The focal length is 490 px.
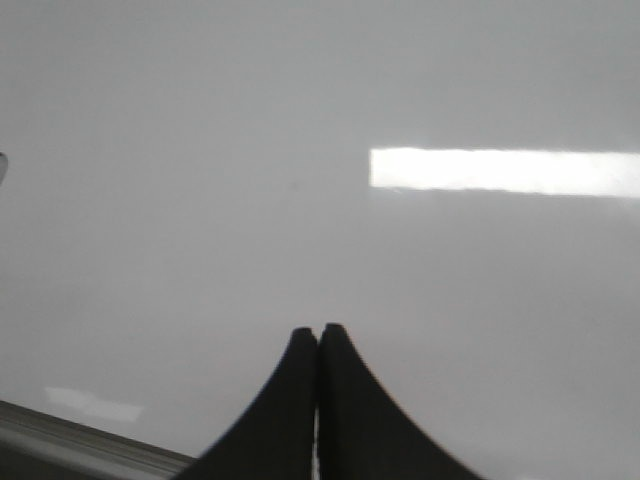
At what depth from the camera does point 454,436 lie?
0.689 feet

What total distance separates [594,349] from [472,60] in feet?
0.540

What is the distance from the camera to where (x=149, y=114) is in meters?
0.311

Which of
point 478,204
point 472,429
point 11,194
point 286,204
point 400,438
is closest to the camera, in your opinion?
point 400,438

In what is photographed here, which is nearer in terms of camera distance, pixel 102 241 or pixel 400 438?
pixel 400 438

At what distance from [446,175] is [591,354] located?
0.348ft

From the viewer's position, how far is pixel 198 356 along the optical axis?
0.807ft

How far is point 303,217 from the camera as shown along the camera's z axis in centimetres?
26.4

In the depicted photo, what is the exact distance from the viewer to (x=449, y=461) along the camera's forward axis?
0.066 meters

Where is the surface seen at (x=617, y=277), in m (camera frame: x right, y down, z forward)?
(0.132, 0.021, 0.221)

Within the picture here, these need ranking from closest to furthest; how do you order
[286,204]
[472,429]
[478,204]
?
[472,429], [478,204], [286,204]

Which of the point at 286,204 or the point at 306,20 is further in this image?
the point at 306,20

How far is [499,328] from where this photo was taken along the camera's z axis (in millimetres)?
224

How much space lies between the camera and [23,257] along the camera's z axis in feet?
0.950

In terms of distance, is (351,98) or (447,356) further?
(351,98)

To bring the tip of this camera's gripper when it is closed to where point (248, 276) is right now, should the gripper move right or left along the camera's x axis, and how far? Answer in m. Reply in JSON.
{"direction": "left", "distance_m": 0.040}

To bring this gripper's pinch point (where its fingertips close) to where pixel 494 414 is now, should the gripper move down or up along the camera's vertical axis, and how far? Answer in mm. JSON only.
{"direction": "down", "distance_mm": 47}

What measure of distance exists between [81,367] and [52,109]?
0.177 meters

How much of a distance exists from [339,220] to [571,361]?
0.410ft

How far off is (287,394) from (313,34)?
10.70 inches

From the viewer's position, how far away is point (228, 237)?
269 mm

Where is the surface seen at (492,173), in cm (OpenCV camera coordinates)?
(8.6, -2.9, 25.2)

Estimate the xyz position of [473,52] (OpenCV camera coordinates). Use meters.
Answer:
(0.085, -0.101, 0.281)

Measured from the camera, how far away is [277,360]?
23.8 centimetres

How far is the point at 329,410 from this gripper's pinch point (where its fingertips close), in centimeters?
3.0

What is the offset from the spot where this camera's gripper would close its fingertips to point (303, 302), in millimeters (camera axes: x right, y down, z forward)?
(-11, 5, 129)

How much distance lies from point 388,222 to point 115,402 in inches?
6.44
